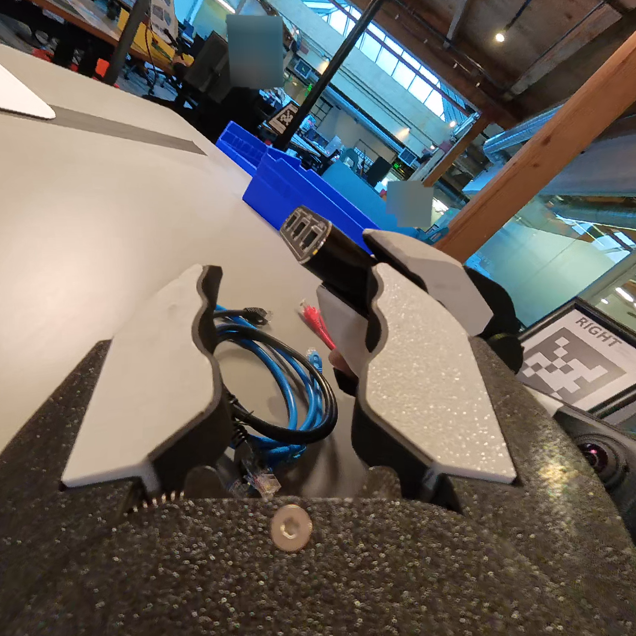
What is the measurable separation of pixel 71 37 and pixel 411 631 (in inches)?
97.72

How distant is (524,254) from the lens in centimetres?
434.9

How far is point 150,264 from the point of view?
0.949 feet

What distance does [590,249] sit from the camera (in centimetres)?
351.3

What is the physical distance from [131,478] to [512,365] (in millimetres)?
219

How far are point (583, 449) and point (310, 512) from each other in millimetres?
181

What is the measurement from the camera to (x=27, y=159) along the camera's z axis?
0.275 m

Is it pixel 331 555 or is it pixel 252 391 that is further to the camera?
pixel 252 391

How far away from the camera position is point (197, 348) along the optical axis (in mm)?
85

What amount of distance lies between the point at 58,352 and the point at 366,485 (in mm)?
191

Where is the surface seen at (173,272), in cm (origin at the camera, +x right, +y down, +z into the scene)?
(-13.4, -4.3, 30.4)

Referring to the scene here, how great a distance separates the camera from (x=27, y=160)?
27.3 centimetres

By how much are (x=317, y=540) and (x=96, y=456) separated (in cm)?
4.2

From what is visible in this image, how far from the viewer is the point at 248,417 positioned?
201 millimetres

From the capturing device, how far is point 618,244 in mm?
3598

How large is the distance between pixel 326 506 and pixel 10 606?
43 millimetres

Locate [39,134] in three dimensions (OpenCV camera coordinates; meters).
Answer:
(-0.282, -0.186, 0.314)

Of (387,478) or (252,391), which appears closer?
(387,478)

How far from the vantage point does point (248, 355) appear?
29.2 centimetres

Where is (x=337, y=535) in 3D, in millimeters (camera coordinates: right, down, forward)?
(2, 30, 52)
